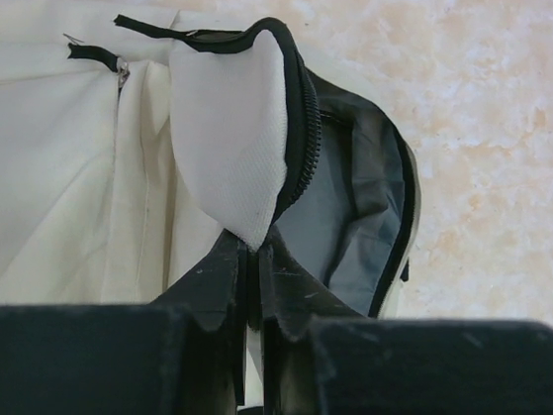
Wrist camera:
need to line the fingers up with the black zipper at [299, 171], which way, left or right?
Right, no doubt.
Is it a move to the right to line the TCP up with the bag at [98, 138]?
Nope.
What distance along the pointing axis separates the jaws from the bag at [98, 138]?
Approximately 10.5 cm.
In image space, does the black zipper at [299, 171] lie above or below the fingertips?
In the image, the black zipper at [299, 171] is above the fingertips.
